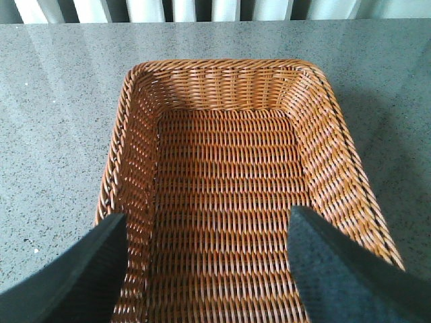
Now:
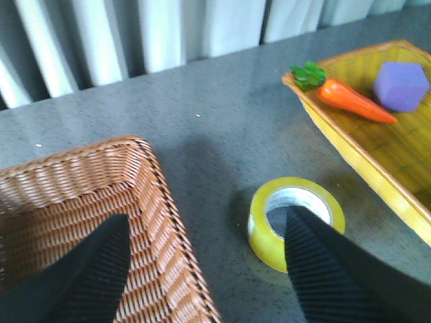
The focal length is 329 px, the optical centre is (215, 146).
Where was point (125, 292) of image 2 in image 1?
[274, 208]
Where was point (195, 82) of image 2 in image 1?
[365, 39]
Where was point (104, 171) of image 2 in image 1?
[265, 93]
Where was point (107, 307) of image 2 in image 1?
on the gripper
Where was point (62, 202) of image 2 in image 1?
[219, 111]
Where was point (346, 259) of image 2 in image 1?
on the gripper
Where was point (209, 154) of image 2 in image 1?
[375, 111]
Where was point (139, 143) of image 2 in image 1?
[313, 71]
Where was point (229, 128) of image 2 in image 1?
[401, 92]
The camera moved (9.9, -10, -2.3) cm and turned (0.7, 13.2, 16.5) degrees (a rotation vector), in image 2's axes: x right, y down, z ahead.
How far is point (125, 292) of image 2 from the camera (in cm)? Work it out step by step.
Match in image 1: (274, 208)
Lens distortion: small
With the camera's turn undone = (274, 208) rotated by (-0.7, -13.2, -16.5) degrees = (214, 203)
Disparity in x = 214 - 125 = 89 px
Pixels from centre = 214 - 215 = -1 px
Depth = (focal length · move right - pixels from centre · move ahead) / disparity = (329 · 9.9 - (-1) · (-2.3)) / 89 = (3257.1 - 2.3) / 89 = 3254.8 / 89 = 36.6 cm
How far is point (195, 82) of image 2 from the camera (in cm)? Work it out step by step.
Match in image 1: (365, 39)
Lens distortion: small
With the camera's turn undone = (365, 39) rotated by (-0.7, -13.2, -16.5) degrees = (249, 25)
Disparity in y = 25 - 82 = -57 px
Pixels from centre = 25 - 146 = -121 px
Depth = (focal length · move down - pixels from centre · move ahead) / disparity = (329 · (-10) - (-121) · (-2.3)) / (-57) = (-3290 - 278.3) / (-57) = -3568.3 / (-57) = 62.6 cm
